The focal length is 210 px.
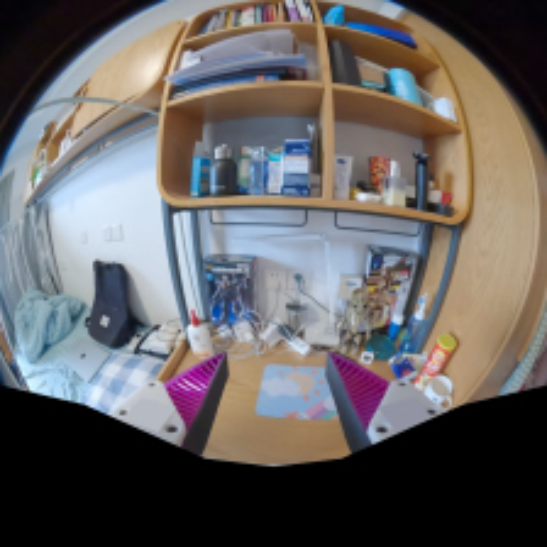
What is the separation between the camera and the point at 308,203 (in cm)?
44.6

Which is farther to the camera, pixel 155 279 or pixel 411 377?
pixel 155 279

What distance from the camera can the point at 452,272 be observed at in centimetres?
50.3

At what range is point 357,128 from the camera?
56.5 cm

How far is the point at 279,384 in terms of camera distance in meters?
0.611

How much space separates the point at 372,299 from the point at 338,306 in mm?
146

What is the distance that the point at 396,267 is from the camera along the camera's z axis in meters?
0.675

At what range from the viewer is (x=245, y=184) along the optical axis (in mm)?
598

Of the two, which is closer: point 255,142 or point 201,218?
point 255,142

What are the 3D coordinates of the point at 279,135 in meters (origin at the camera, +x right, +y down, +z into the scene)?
(0.019, -0.454, 0.602)

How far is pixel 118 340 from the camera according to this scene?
85.9 cm

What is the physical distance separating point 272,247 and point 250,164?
35.6 centimetres

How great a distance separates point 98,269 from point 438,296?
1660mm

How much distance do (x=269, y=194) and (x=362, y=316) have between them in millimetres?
534

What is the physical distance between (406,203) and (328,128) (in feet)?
1.069

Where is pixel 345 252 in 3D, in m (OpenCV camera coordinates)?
(0.263, -0.074, 0.756)

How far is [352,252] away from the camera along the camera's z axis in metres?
0.752

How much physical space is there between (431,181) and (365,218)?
285mm

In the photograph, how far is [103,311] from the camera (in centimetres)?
95.1

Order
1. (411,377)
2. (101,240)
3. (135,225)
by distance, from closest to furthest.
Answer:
(411,377)
(135,225)
(101,240)

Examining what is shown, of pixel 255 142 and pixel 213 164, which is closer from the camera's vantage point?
pixel 213 164

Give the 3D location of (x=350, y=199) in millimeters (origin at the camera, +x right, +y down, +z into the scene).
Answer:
(187, -180, 478)

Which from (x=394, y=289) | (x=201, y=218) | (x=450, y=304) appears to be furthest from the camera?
(x=201, y=218)
